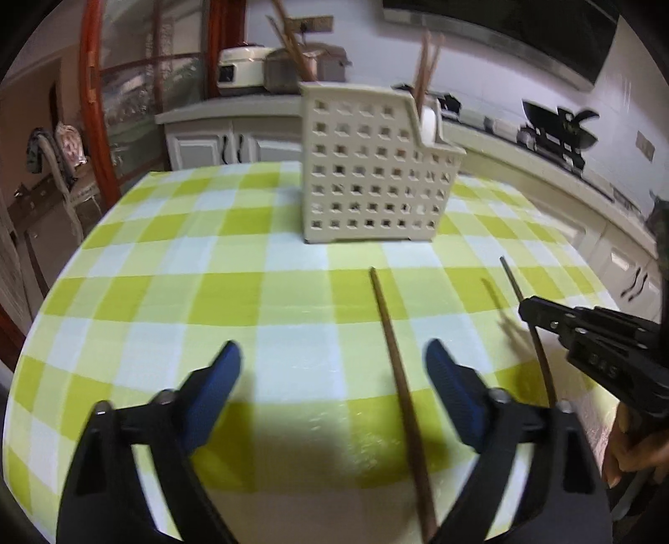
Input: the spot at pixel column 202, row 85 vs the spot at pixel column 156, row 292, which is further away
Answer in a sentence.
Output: Of the spot at pixel column 202, row 85 and the spot at pixel column 156, row 292, the camera is farther from the spot at pixel column 202, row 85.
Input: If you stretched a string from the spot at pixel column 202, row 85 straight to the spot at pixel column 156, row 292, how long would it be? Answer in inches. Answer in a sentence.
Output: The distance separating the spot at pixel column 202, row 85 and the spot at pixel column 156, row 292 is roughly 55.2 inches.
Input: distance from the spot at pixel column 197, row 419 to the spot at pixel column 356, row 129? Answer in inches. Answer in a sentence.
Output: The Euclidean distance from the spot at pixel column 197, row 419 to the spot at pixel column 356, row 129 measures 8.0 inches.
